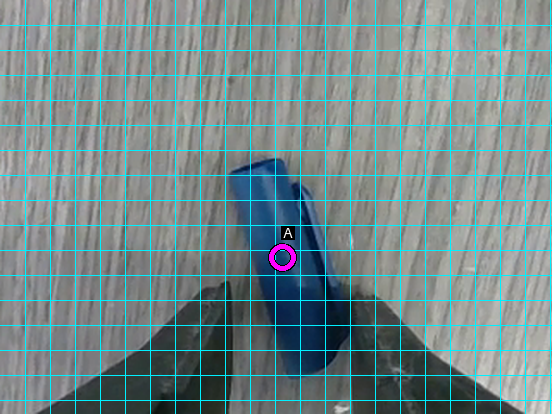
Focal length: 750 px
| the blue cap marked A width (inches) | 0.6 |
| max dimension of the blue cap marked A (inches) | 1.7 |
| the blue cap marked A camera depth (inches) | 5.6 |
